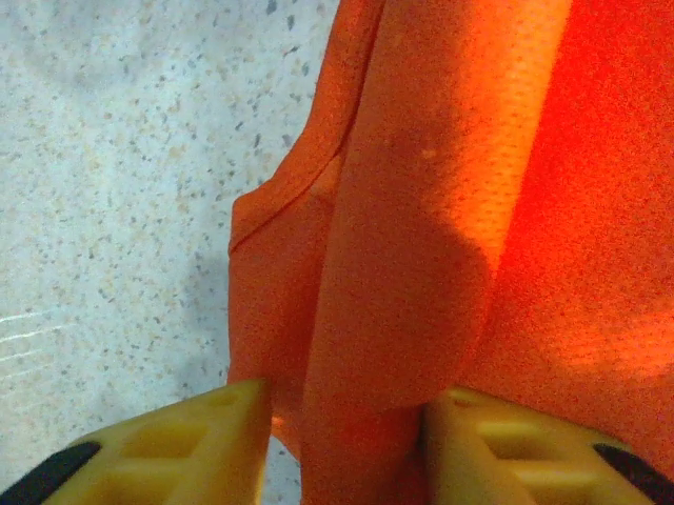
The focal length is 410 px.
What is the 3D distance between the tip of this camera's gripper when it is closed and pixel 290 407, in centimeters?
1.8

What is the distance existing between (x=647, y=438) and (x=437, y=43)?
0.073m

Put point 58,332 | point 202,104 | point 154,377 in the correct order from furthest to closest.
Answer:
point 58,332 > point 154,377 > point 202,104

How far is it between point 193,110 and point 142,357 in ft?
0.331

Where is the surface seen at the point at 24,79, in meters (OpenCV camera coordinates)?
(-0.155, -0.086, 0.201)

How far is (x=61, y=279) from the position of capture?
0.200m

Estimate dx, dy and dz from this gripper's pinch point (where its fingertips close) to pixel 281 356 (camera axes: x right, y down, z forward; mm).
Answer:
(-15, -8, 10)

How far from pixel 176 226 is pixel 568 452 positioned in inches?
5.22

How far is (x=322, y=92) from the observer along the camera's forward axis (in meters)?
0.096

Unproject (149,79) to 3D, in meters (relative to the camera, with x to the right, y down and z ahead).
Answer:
(-0.069, -0.063, 0.148)

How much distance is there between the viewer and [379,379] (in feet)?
0.253

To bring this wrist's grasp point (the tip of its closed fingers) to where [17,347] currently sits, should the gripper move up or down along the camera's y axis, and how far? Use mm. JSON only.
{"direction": "down", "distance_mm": 22}

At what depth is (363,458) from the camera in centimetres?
8.1

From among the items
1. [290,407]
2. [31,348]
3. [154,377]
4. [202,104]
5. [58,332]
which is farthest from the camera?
[31,348]

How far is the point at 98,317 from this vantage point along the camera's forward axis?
184 mm

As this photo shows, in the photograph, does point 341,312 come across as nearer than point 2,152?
Yes

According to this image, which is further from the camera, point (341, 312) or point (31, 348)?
point (31, 348)

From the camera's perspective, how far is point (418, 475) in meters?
0.084

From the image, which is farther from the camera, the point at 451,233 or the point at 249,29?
the point at 249,29

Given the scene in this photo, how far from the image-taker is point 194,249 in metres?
0.143

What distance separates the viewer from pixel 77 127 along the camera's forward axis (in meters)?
0.179

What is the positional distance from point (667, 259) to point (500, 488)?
4.6 cm

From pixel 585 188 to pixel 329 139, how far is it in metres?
0.054

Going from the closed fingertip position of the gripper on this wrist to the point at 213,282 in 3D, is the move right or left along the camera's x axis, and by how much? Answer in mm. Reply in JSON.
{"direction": "left", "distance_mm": 43}

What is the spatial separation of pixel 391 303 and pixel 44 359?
0.229 metres

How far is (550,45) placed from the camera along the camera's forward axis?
2.57 inches

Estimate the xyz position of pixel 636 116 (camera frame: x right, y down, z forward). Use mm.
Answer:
(50, -22, 67)
